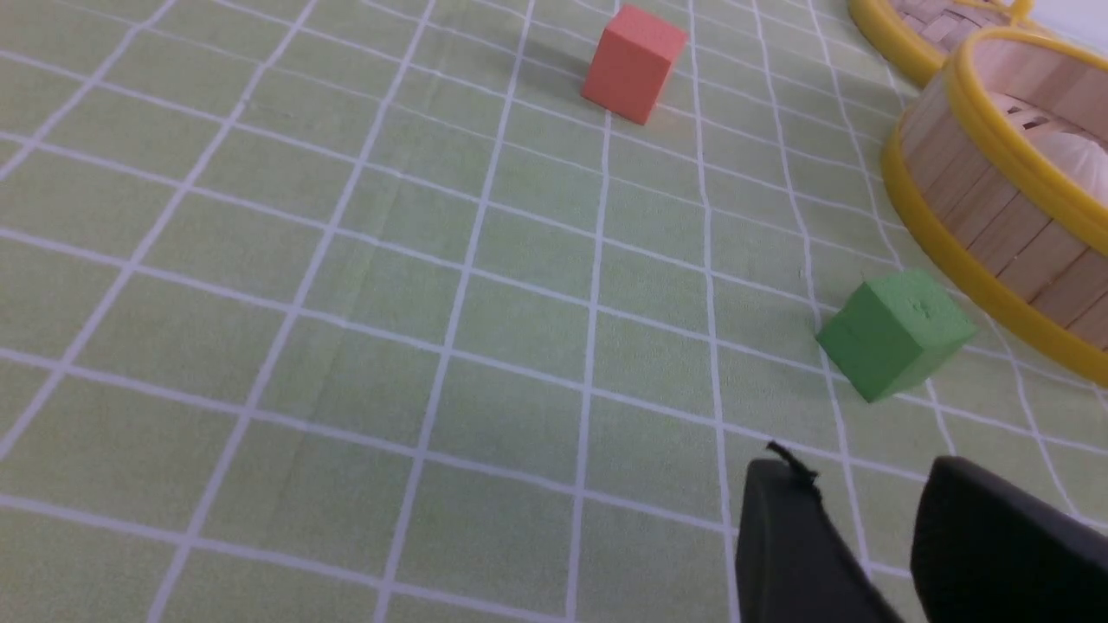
Edge to edge, the green cube near (x=897, y=334) spans 0.05 meters.
